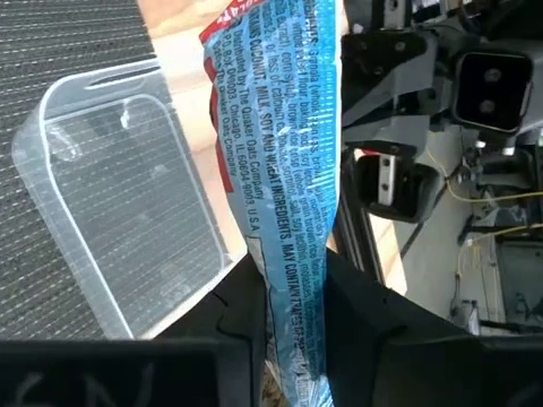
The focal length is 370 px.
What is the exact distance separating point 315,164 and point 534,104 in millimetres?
190

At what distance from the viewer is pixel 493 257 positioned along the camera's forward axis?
4342 millimetres

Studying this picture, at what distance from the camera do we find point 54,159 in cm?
23.7

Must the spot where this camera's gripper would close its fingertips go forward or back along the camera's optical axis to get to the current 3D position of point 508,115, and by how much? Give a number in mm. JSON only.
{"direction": "forward", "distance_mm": 99}

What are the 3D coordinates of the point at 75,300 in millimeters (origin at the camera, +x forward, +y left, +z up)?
(245, 133, -65)

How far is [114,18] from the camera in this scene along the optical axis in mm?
272

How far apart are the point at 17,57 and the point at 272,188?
0.232m

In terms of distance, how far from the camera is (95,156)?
0.258 m

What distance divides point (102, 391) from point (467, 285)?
472.3cm

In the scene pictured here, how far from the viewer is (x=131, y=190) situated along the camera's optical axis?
27.8 centimetres

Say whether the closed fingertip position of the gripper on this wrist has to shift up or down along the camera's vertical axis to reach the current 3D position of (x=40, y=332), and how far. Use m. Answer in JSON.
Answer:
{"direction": "down", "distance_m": 0.064}

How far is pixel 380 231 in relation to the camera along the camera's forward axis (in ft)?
1.951

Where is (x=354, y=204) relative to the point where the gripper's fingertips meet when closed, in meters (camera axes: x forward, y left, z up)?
(0.404, -0.107, 0.017)

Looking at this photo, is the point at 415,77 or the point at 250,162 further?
the point at 415,77

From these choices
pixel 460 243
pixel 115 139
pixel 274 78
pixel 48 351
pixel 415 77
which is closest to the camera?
pixel 48 351

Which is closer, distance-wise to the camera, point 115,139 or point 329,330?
point 329,330

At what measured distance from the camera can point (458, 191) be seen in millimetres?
3990

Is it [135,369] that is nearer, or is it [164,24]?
[135,369]

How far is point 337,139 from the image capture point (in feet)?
0.254

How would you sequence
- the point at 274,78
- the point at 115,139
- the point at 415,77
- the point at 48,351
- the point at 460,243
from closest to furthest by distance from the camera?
the point at 48,351 → the point at 274,78 → the point at 415,77 → the point at 115,139 → the point at 460,243

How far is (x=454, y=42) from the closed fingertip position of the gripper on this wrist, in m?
0.194

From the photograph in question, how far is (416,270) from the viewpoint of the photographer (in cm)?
302.2

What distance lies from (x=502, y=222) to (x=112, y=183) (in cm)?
466.4

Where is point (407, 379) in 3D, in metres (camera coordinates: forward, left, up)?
(0.052, -0.019, -0.024)

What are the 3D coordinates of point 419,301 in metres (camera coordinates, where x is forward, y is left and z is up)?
(3.028, -1.198, -0.794)

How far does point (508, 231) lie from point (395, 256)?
4.123 metres
